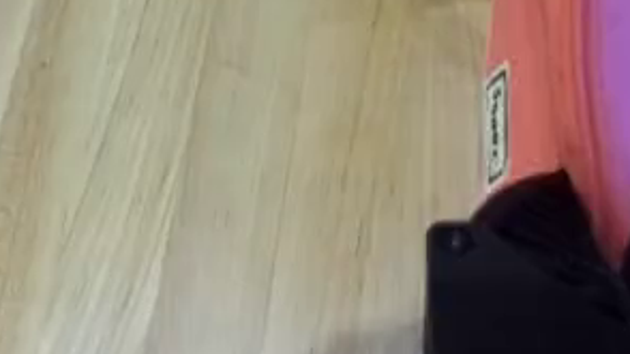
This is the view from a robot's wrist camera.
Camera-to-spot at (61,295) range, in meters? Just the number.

0.320

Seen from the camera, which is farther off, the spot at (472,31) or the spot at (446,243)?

spot at (472,31)

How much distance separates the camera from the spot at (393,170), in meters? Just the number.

0.286

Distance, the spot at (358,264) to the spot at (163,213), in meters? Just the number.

0.083

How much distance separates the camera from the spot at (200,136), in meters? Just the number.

0.319

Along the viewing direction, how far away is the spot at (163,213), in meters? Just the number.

0.314

